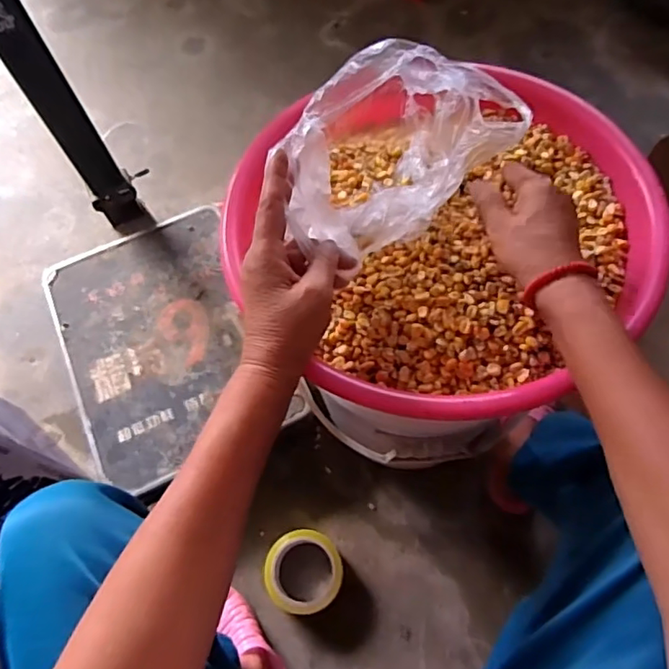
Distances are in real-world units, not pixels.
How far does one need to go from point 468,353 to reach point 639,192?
8.47 inches

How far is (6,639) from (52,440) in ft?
1.66

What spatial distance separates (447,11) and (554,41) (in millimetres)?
237

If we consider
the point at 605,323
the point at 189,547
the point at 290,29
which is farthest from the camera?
the point at 290,29

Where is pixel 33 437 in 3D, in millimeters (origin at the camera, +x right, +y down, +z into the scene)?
(-487, 166, 896)

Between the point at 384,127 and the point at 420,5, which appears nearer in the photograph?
the point at 384,127

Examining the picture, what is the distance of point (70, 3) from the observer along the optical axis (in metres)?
1.30

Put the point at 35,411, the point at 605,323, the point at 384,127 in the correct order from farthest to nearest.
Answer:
1. the point at 35,411
2. the point at 384,127
3. the point at 605,323

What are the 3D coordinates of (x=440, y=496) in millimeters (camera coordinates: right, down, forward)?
(160, 245, 837)

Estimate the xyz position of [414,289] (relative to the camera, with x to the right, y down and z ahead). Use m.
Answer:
(0.064, -0.036, 0.439)

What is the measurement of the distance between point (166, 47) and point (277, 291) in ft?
3.73

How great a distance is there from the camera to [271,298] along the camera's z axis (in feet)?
1.19

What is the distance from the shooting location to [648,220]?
46.0cm

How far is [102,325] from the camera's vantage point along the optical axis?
870 mm

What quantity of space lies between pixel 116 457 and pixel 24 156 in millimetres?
749

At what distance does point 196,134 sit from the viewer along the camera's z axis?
1188mm

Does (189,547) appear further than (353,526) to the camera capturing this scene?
No

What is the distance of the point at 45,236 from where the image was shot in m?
1.06

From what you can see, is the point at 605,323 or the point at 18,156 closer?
the point at 605,323

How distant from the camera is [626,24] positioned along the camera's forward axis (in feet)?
4.10

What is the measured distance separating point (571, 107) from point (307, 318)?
0.35 m

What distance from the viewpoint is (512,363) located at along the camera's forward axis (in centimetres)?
42.4

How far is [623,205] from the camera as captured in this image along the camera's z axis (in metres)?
0.49
